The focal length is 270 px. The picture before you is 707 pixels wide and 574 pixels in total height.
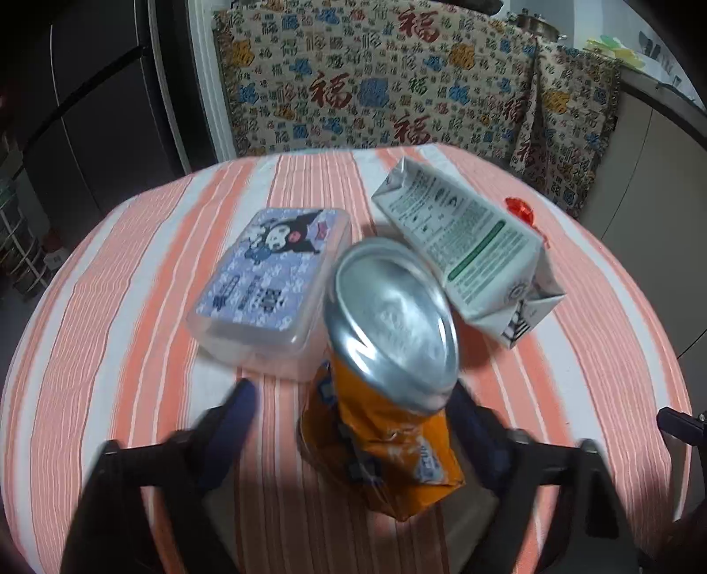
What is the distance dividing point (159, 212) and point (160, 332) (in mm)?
154

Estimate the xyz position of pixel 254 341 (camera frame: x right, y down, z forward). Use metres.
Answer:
(-0.035, 0.013, 0.097)

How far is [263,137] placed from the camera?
0.659 metres

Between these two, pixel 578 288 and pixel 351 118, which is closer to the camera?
pixel 578 288

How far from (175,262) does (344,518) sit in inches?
7.29

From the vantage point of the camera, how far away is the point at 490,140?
0.687 metres

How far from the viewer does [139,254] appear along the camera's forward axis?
0.168 meters

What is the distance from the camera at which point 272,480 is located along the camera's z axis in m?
0.087

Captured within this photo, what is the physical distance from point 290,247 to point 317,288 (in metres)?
0.027

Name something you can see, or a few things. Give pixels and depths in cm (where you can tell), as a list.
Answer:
- dark cabinet (89,110)
- patterned sofa cover (398,79): 53.7 cm
- crushed orange soda can (389,353): 5.3 cm
- cartoon lid (269,283): 10.8 cm

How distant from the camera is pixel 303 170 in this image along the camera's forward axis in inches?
9.26

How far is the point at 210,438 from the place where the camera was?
2.73 inches

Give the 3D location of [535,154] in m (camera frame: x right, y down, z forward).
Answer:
(0.618, -0.503, 0.629)

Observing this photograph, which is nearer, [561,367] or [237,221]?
[561,367]

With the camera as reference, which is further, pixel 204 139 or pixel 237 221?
pixel 204 139

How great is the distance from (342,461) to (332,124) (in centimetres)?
81.5

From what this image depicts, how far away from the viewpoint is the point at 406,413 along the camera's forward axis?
0.052 m

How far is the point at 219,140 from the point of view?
23.49 inches
